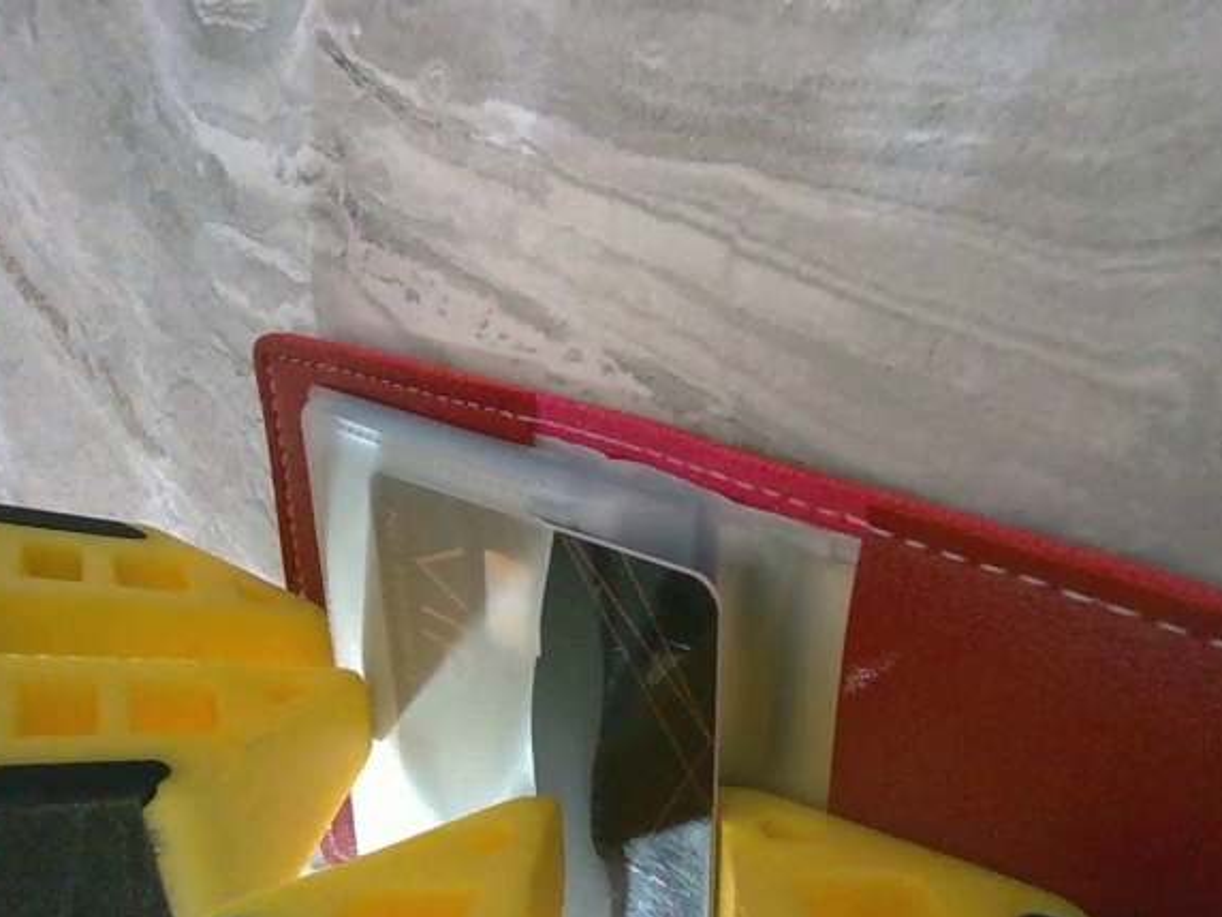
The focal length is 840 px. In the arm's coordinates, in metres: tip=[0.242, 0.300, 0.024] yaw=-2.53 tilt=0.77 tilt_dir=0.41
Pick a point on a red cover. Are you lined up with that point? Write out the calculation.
Red cover: pixel (1071, 717)
Going straight down, the gripper lands at: (633, 830)
Error right in the picture ≈ 0.040 m
Error up in the picture ≈ 0.027 m
Picture right, in the arm's axes = (cos(yaw), sin(yaw)) = (cos(-2.53), sin(-2.53)) = (-0.819, -0.574)
Picture up, in the arm's axes = (-sin(yaw), cos(yaw)) = (0.574, -0.819)
Move = error right × picture right + error up × picture up = 0.040 × (-0.819, -0.574) + 0.027 × (0.574, -0.819) = (-0.017, -0.045) m
Target = tip + move = (0.242, 0.300) + (-0.017, -0.045) = (0.225, 0.255) m
Distance to move = √((-0.017)² + (-0.045)²) = 0.048 m
Lined up (within 0.02 m)? 0.048 ≥ 0.02, so no
